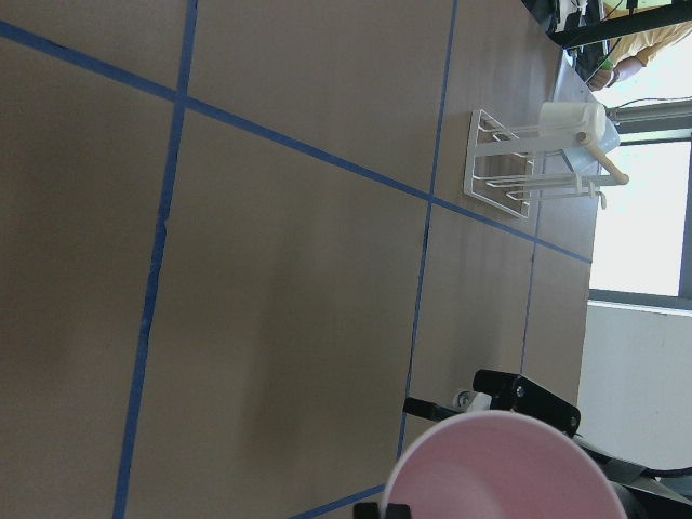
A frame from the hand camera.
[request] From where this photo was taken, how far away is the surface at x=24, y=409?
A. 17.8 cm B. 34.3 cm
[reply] B.
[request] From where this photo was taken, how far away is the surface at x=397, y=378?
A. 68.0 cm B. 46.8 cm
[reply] A.
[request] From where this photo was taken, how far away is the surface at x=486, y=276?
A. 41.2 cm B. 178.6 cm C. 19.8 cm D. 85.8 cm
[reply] D.
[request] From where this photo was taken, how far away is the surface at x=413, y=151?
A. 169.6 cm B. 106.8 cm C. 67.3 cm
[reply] C.
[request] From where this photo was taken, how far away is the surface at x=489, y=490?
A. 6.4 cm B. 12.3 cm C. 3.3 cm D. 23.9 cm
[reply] D.
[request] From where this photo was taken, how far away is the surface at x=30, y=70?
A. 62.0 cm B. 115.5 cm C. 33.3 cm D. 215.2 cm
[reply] C.
